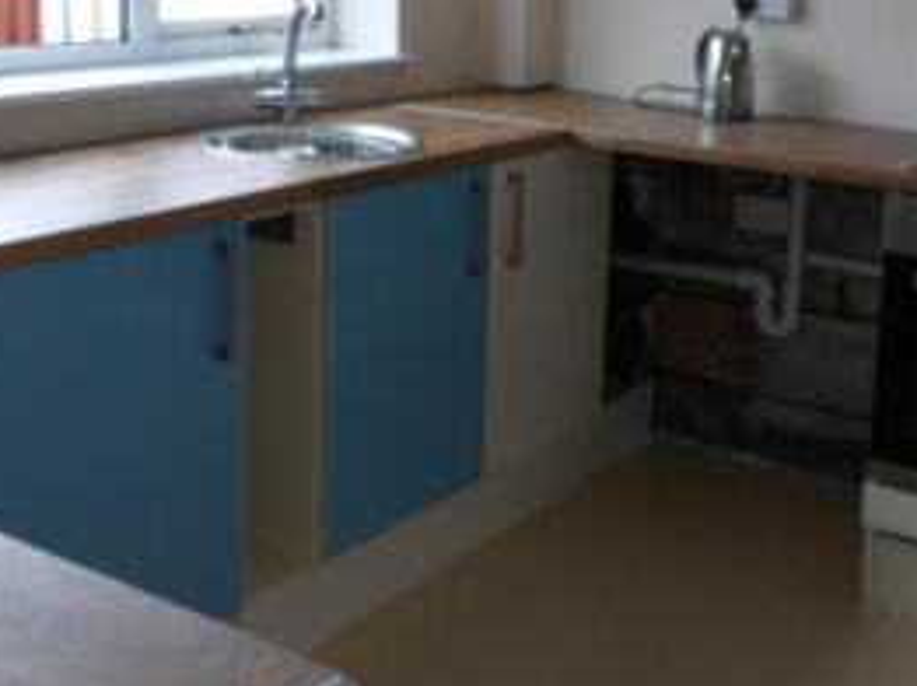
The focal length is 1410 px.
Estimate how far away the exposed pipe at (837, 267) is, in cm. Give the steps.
Edge pixels: (803, 258), (882, 273)
Real size ≈ 19.3 cm
Size in the image = √((882 - 803)² + (273 - 258)²) = 80 px
Depth = focal length × real size / size in the image = 1410 × 19.3 / 80 = 340.2 cm
